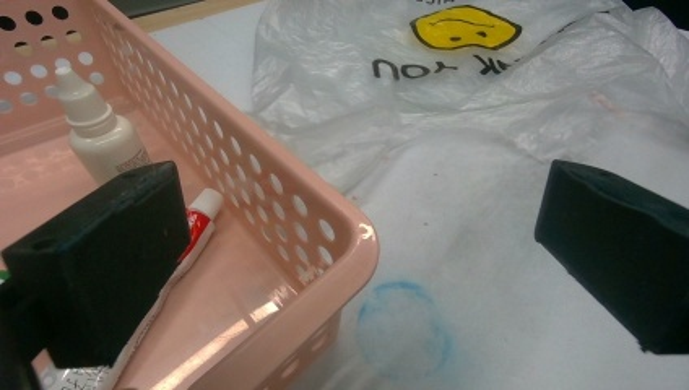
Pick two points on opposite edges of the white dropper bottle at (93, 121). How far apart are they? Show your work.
True size ≈ 2.4 cm
Opposite edges: (70, 137), (111, 110)
Apparent size = √((111 - 70)² + (137 - 110)²) = 49 px
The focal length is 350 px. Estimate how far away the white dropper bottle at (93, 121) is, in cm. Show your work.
Distance = focal length × true size / apparent size = 350 × 2.4 / 49 = 17.1 cm
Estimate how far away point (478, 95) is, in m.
0.299
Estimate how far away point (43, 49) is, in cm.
23.8
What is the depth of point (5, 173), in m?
0.227
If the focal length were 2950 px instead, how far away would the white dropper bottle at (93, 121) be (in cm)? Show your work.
Distance = focal length × true size / apparent size = 2950 × 2.4 / 49 = 144.5 cm
